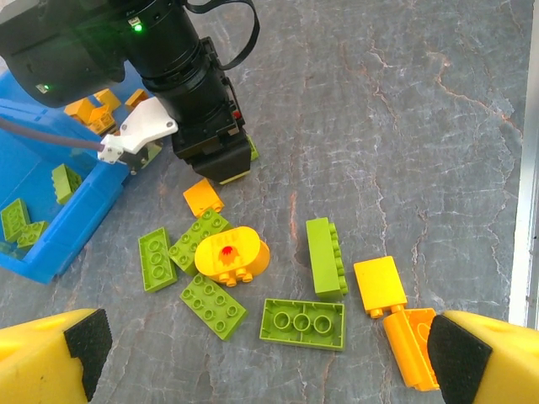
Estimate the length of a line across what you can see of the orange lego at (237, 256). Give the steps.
True size ≈ 6.6 cm
Endpoints: (197, 268), (268, 247)
Size in the image = √((268 − 197)² + (268 − 247)²) = 74 px
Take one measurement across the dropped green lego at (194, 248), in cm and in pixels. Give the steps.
True size ≈ 6.2 cm
Endpoints: (178, 266), (223, 218)
Size in the image = √((223 − 178)² + (266 − 218)²) = 66 px
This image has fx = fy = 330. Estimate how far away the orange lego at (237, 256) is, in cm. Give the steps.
Distance = focal length × true size / size in the image = 330 × 6.6 / 74 = 29.4 cm
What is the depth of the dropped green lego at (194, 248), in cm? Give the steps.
Distance = focal length × true size / size in the image = 330 × 6.2 / 66 = 31.0 cm
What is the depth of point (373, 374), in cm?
24.0
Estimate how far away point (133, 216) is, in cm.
39.8
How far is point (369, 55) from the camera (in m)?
0.415
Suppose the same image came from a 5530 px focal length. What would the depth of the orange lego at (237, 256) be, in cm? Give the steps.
Distance = focal length × true size / size in the image = 5530 × 6.6 / 74 = 493.2 cm
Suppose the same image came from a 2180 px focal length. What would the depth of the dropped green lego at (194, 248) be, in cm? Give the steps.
Distance = focal length × true size / size in the image = 2180 × 6.2 / 66 = 204.8 cm
